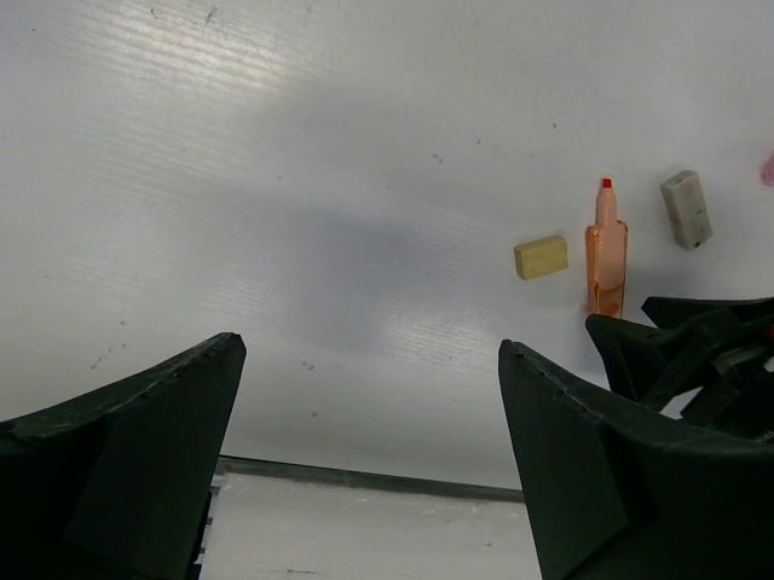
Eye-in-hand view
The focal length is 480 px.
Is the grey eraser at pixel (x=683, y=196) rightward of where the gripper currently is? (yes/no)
Yes.
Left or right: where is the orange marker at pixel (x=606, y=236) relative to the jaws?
Right.
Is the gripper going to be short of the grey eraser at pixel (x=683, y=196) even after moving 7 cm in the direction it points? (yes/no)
Yes.
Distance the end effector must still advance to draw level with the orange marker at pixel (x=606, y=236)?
15.3 cm.
